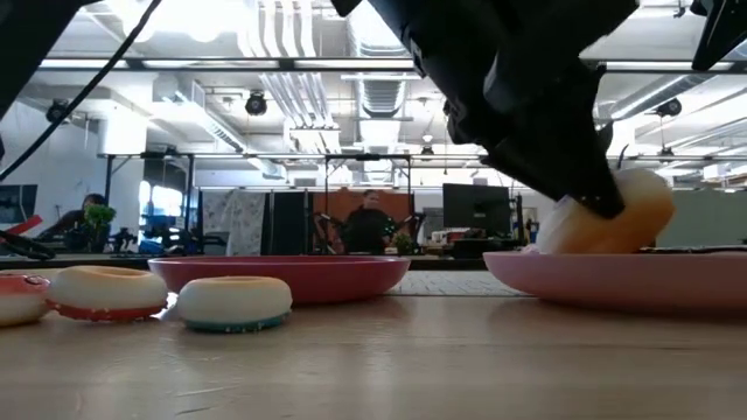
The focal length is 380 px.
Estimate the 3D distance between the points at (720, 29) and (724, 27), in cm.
0.2
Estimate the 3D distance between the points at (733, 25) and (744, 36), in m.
0.056
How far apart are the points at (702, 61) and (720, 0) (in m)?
0.052
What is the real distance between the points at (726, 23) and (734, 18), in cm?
0.5
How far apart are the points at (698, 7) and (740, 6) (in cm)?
12.7
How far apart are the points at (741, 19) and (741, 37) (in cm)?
5.4
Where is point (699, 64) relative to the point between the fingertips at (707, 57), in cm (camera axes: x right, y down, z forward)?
0.9, -0.1, 1.8
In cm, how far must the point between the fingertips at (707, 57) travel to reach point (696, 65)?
2.1
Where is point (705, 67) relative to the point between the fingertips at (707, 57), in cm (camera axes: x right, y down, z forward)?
1.2, 0.1, 1.6
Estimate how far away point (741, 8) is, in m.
0.264
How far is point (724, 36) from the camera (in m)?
0.272
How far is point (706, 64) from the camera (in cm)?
31.3
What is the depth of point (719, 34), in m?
0.273
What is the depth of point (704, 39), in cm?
31.5
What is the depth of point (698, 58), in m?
0.315
